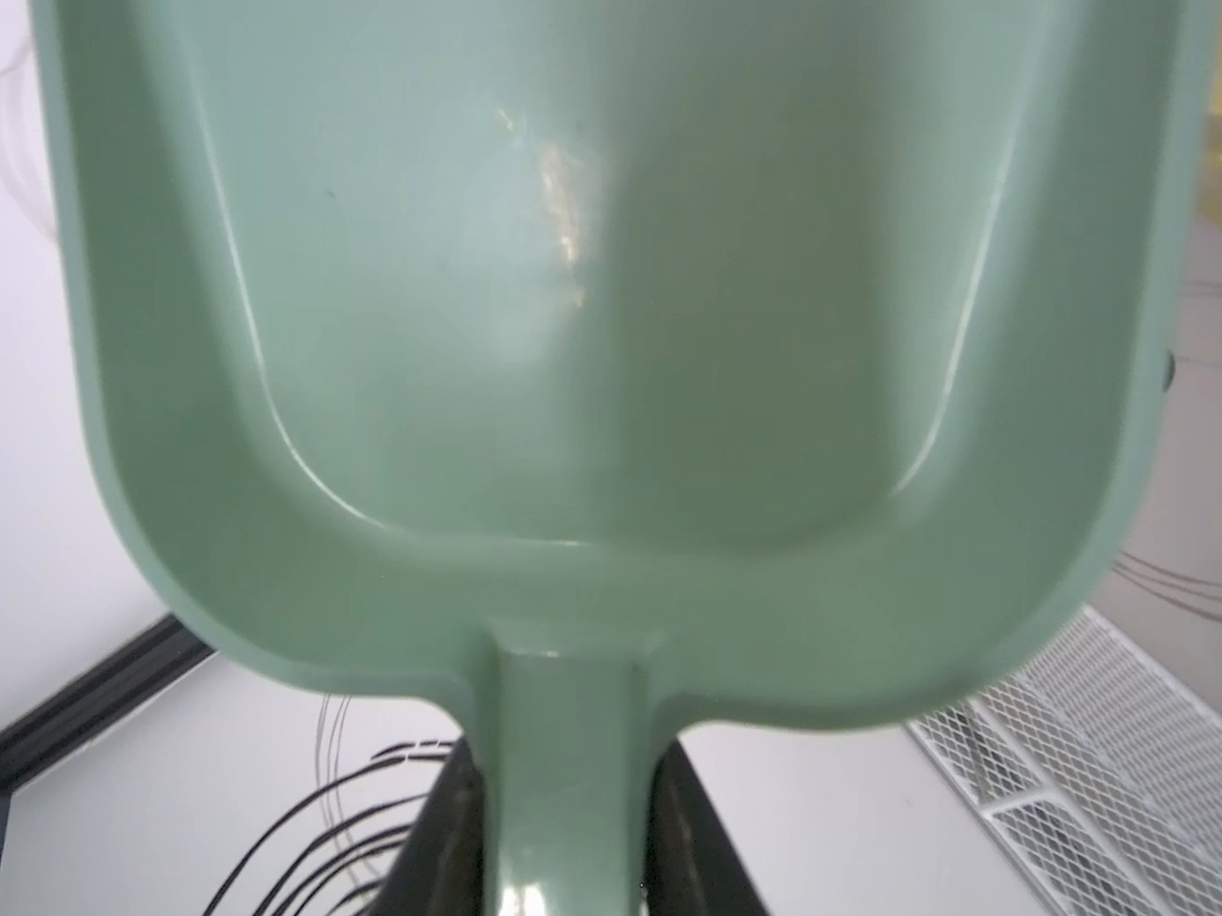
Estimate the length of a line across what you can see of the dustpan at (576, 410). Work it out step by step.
Actual span ≈ 13.1 cm
Opposite edges: (85, 410), (1157, 410)
Span in the image = 1157 - 85 = 1072 px
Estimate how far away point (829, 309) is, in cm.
9.1
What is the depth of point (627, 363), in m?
0.097
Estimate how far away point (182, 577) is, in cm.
8.4
